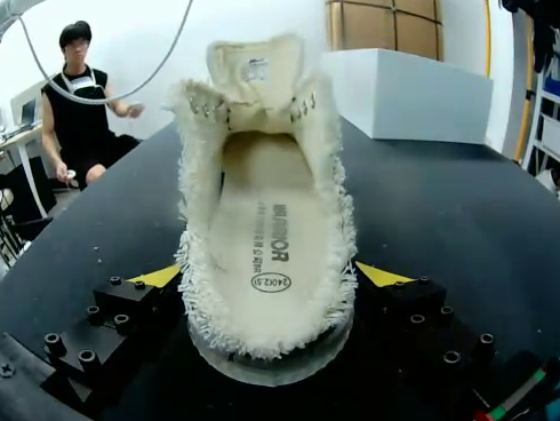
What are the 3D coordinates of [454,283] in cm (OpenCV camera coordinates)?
(10.9, 4.9, 11.9)

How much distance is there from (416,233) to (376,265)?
51 mm

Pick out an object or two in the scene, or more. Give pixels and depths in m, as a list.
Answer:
- tongue [254,71]: 0.167 m

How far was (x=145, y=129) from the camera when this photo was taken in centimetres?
148.4

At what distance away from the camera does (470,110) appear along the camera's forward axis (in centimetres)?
32.0

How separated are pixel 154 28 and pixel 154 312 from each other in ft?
5.770

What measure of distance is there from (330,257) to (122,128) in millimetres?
1915

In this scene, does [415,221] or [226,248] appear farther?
[415,221]

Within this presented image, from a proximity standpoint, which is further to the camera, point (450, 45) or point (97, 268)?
point (450, 45)

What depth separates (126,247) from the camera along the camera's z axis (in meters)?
0.148

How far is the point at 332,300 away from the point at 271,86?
6.16 inches

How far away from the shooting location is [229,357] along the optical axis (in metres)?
0.075

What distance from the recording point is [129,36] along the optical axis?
42.70 inches

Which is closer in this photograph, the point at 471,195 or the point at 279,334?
the point at 279,334

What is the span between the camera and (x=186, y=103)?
0.111m

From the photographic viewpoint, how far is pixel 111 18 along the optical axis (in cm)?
97.2

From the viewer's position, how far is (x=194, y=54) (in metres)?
1.227

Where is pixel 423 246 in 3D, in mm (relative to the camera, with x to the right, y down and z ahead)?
(102, 28, 150)
